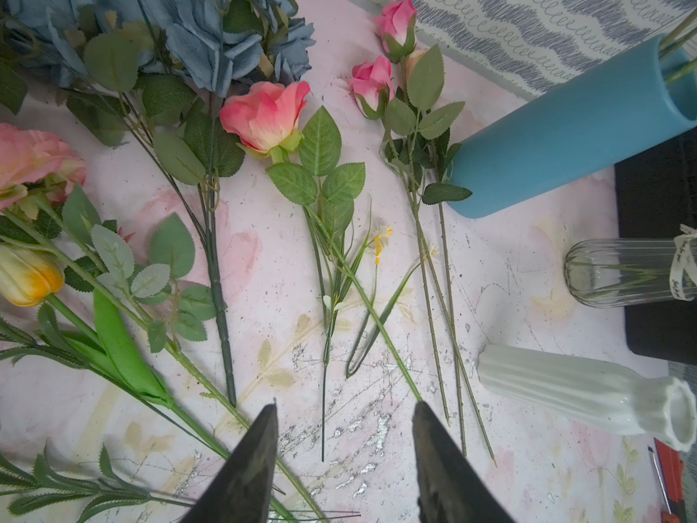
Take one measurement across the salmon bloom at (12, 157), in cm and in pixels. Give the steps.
Physical size ≈ 4.8 cm
Edges: (9, 124), (16, 202)
Apparent size = √((16 − 9)² + (202 − 124)²) = 78 px
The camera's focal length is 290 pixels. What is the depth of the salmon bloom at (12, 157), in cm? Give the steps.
Depth = focal length × physical size / apparent size = 290 × 4.8 / 78 = 17.8 cm
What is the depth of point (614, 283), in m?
0.424
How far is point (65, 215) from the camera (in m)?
0.209
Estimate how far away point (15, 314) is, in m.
0.215
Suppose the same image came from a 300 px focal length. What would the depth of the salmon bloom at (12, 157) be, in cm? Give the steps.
Depth = focal length × physical size / apparent size = 300 × 4.8 / 78 = 18.5 cm
